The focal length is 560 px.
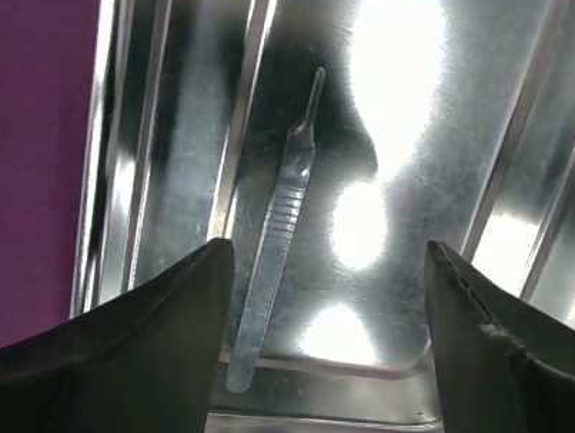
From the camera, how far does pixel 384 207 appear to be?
0.19 meters

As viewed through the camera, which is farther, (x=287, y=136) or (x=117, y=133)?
(x=287, y=136)

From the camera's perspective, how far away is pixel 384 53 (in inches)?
6.64

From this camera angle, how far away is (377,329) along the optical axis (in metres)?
0.21

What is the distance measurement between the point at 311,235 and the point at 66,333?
0.370 ft

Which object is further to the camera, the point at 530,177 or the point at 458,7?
the point at 530,177

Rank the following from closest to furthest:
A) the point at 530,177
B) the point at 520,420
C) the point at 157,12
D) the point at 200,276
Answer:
the point at 520,420, the point at 200,276, the point at 157,12, the point at 530,177

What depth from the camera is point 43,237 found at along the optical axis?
18.9cm

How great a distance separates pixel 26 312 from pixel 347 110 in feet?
0.42

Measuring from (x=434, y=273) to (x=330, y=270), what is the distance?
69 millimetres

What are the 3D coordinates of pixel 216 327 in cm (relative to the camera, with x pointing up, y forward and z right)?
(-2.7, 13.8, -1.7)

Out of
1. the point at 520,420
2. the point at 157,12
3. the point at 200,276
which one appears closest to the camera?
the point at 520,420

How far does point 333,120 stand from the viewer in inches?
6.99

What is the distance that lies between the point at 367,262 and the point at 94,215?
97 mm

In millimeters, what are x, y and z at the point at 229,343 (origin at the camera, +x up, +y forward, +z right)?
(-47, 212, -21)

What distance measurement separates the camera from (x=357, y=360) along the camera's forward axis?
21.9 cm

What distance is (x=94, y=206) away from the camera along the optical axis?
0.14 m

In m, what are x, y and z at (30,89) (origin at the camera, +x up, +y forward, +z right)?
(0.037, 0.169, -0.075)

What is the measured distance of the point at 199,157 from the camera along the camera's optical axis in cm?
18.1

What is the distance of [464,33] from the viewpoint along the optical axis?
167 millimetres

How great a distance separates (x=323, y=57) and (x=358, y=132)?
0.088 feet

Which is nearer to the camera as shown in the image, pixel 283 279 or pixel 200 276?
pixel 200 276

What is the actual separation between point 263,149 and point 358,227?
0.144 ft
